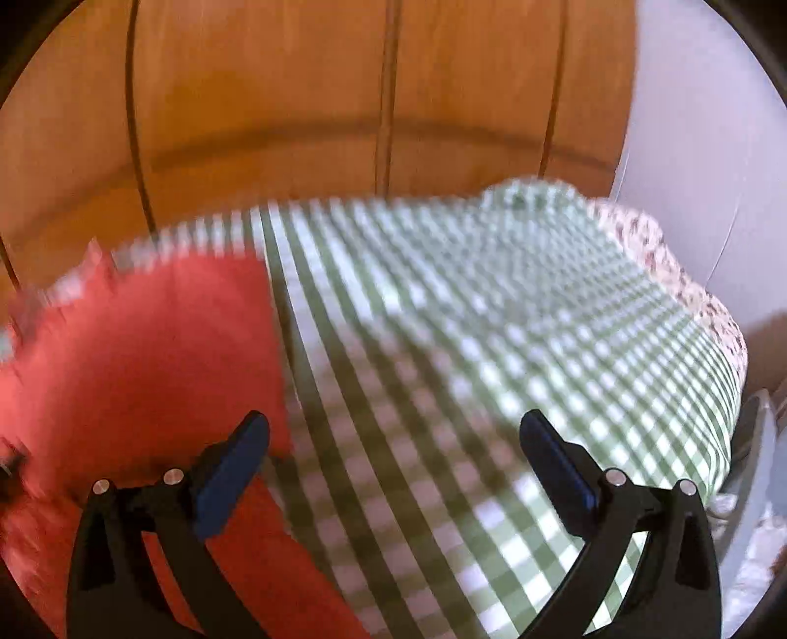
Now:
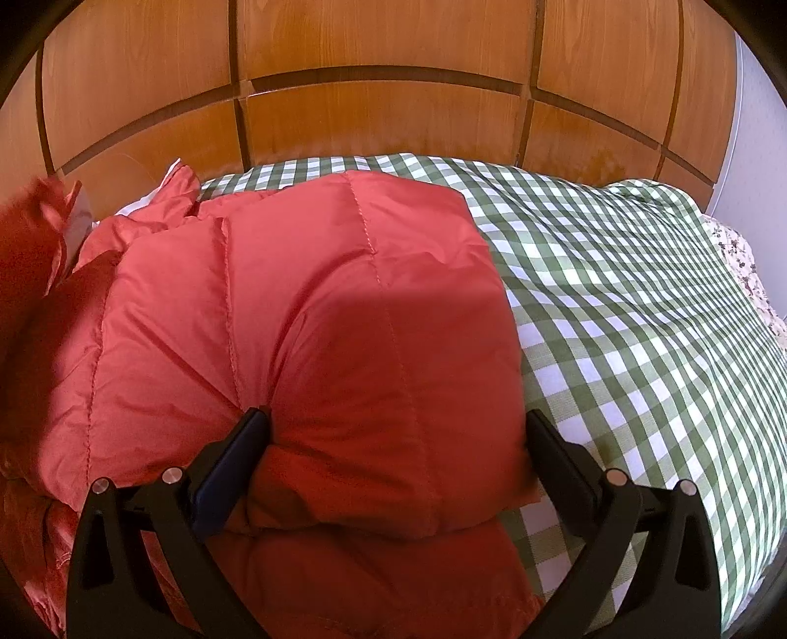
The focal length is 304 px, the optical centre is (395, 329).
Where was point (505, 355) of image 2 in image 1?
[268, 373]
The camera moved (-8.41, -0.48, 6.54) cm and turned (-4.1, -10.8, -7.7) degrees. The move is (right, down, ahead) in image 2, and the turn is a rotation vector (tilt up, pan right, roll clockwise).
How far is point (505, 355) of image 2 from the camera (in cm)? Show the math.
In image 1: (268, 373)
Lens distortion: too large to triangulate
Depth ≈ 10.8 cm
